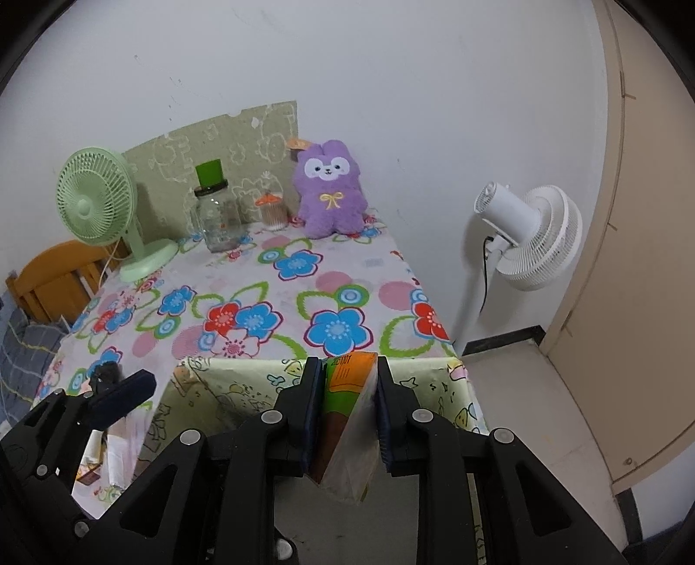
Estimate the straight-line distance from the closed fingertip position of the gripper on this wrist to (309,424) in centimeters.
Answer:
5.4

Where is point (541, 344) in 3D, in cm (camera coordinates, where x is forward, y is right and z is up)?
(106.7, 98.8, -23.4)

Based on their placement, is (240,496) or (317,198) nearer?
(240,496)

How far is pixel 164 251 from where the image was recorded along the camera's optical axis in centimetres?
51.3

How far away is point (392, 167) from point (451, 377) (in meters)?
0.57

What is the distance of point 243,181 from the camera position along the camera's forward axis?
0.56 metres

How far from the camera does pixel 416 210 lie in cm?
66.1

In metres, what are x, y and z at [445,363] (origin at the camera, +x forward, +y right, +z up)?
(0.157, 0.063, -0.041)

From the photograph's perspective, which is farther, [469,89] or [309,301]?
[469,89]

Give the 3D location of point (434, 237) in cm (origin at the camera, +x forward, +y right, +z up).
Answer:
(71.5, 25.1, 17.2)

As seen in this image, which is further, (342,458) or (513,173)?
(513,173)

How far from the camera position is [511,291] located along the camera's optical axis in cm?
90.8

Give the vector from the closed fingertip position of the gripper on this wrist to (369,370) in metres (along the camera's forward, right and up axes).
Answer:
(-0.036, 0.008, 0.011)

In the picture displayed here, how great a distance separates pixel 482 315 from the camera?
0.97 meters

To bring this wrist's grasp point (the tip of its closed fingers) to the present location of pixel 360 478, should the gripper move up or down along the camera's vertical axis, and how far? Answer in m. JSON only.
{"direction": "down", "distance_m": 0.038}

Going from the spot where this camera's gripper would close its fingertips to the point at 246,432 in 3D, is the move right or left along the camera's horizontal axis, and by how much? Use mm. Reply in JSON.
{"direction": "left", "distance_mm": 31}

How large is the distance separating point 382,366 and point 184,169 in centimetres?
66.3

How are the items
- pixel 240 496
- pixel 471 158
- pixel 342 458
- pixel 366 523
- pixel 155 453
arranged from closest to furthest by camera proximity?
pixel 240 496 < pixel 342 458 < pixel 155 453 < pixel 366 523 < pixel 471 158

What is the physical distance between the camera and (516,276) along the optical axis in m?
0.54

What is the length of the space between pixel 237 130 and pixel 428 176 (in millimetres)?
473

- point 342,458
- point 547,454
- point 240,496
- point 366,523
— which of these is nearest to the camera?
point 240,496

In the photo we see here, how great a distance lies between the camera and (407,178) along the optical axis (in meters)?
0.60

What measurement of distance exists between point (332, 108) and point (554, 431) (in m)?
1.36

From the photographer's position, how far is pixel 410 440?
0.07m

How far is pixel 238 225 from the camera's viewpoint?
0.51 metres

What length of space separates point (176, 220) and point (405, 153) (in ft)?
1.99

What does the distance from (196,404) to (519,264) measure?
0.65 m
